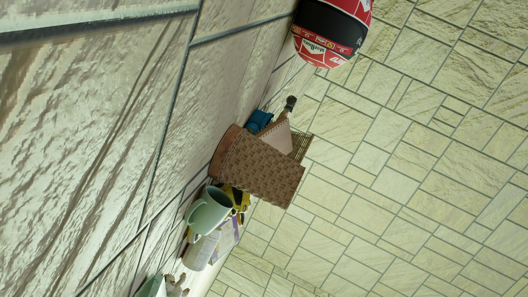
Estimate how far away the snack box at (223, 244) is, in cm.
127.7
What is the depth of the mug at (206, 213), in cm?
92.7
